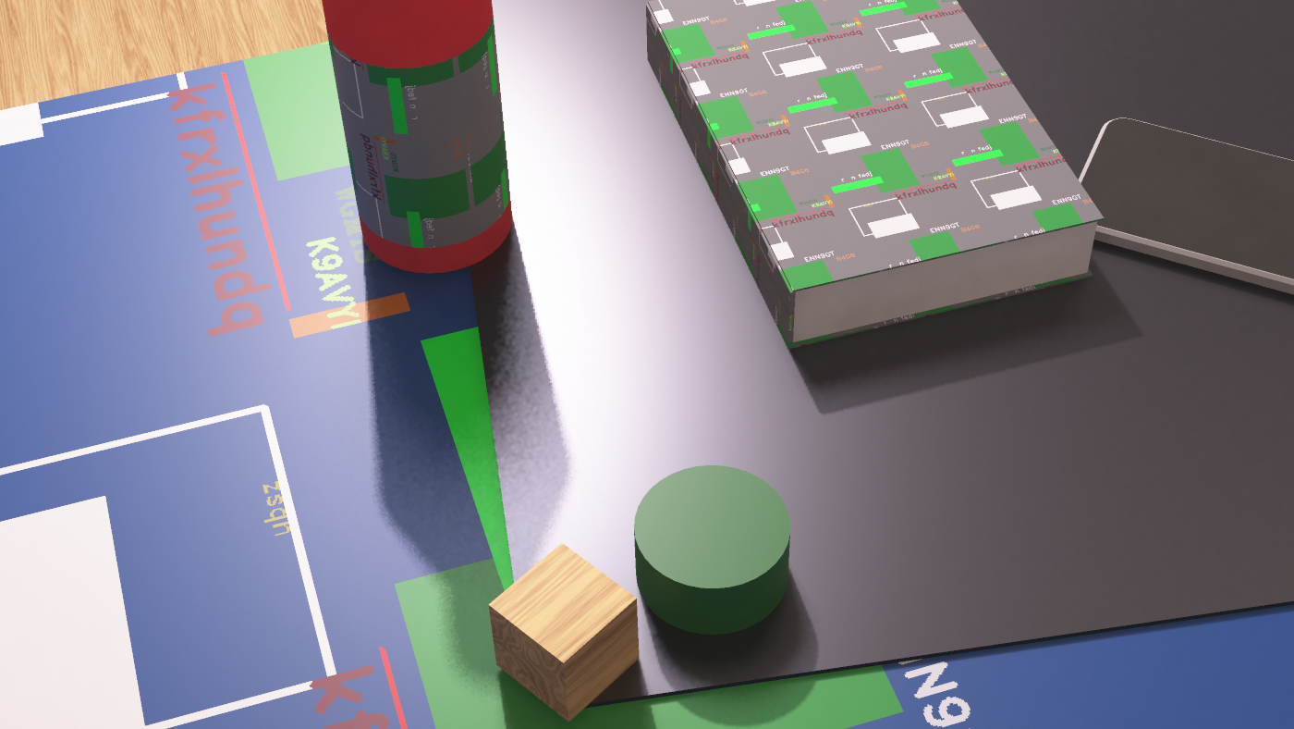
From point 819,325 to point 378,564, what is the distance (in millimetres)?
204

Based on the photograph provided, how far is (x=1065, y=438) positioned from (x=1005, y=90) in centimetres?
17.5

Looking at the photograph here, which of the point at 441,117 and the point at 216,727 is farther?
the point at 441,117

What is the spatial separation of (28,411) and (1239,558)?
1.558 ft

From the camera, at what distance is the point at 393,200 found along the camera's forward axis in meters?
0.822

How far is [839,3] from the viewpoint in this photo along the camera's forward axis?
916mm

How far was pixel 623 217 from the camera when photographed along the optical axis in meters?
0.870

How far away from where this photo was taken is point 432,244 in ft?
2.747

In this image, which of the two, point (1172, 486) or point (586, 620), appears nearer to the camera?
point (586, 620)

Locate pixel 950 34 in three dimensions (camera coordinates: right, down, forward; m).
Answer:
(0.136, -0.148, 0.899)

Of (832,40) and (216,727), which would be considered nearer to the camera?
(216,727)

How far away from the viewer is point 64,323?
837mm

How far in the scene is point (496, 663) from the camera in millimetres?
712

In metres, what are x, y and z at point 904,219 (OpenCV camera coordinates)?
(0.105, -0.059, 0.817)

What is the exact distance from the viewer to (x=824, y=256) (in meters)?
0.803

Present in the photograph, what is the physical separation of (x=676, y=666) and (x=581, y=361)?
153 mm

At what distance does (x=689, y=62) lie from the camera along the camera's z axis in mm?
889
